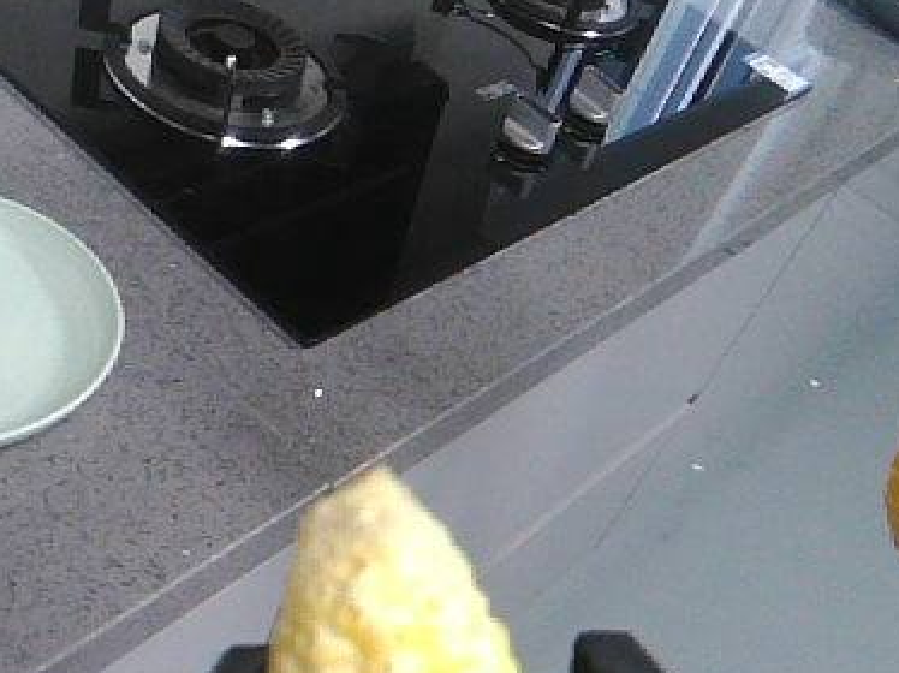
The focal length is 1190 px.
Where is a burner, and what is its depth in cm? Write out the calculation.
Position in the image: (219, 68)
Endpoints: (133, 26), (335, 127)
Size in pixels = sqrt((335 - 133)**2 + (127 - 26)**2) = 226 px
Real size ~ 16.1 cm
Distance = focal length * real size / size in pixels = 1190 * 16.1 / 226 = 84.8 cm
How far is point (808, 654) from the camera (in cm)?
184.3
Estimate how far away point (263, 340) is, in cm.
70.9
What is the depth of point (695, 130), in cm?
105.8
